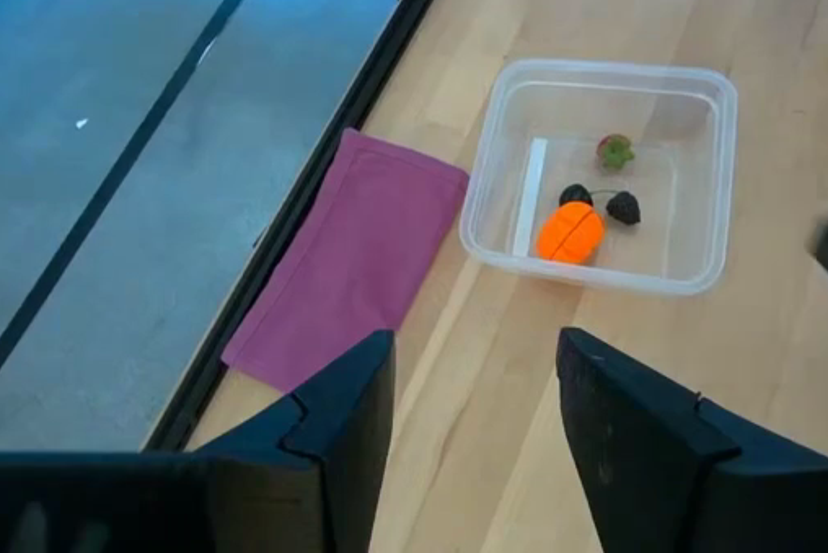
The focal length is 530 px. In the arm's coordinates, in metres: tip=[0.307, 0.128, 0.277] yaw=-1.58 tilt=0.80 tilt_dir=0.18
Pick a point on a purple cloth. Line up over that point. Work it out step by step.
Purple cloth: at (352, 260)
Where the gripper would land: (526, 462)
Gap right in the picture ≈ -0.127 m
Gap up in the picture ≈ 0.157 m
Picture right, in the arm's axes = (cos(yaw), sin(yaw)) = (cos(-1.58), sin(-1.58)) = (-0.009, -1.000)
Picture up, in the arm's axes = (-sin(yaw), cos(yaw)) = (1.000, -0.009)
Move = gap right × picture right + gap up × picture up = -0.127 × (-0.009, -1.000) + 0.157 × (1.000, -0.009) = (0.158, 0.126) m
New position = tip + move = (0.307, 0.128) + (0.158, 0.126) = (0.465, 0.254) m
Distance to move = √(0.158² + 0.126²) = 0.202 m
Lined up before moving (within 0.02 m)? 0.202 ≥ 0.02, so no
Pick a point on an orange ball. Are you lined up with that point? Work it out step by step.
Orange ball: at (568, 232)
Where the gripper would land: (526, 462)
Gap right in the picture ≈ 0.043 m
Gap up in the picture ≈ 0.146 m
Picture right, in the arm's axes = (cos(yaw), sin(yaw)) = (cos(-1.58), sin(-1.58)) = (-0.009, -1.000)
Picture up, in the arm's axes = (-sin(yaw), cos(yaw)) = (1.000, -0.009)
Move = gap right × picture right + gap up × picture up = 0.043 × (-0.009, -1.000) + 0.146 × (1.000, -0.009) = (0.146, -0.044) m
New position = tip + move = (0.307, 0.128) + (0.146, -0.044) = (0.453, 0.084) m
Distance to move = √(0.146² + (-0.044)²) = 0.152 m
Lined up (within 0.02 m)? 0.152 ≥ 0.02, so no
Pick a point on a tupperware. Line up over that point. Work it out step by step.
Tupperware: at (605, 172)
Where the gripper would land: (526, 462)
Gap right in the picture ≈ 0.082 m
Gap up in the picture ≈ 0.219 m
Picture right, in the arm's axes = (cos(yaw), sin(yaw)) = (cos(-1.58), sin(-1.58)) = (-0.009, -1.000)
Picture up, in the arm's axes = (-sin(yaw), cos(yaw)) = (1.000, -0.009)
Move = gap right × picture right + gap up × picture up = 0.082 × (-0.009, -1.000) + 0.219 × (1.000, -0.009) = (0.218, -0.084) m
New position = tip + move = (0.307, 0.128) + (0.218, -0.084) = (0.525, 0.044) m
Distance to move = √(0.218² + (-0.084)²) = 0.234 m
Lined up before moving (within 0.02 m)? 0.234 ≥ 0.02, so no
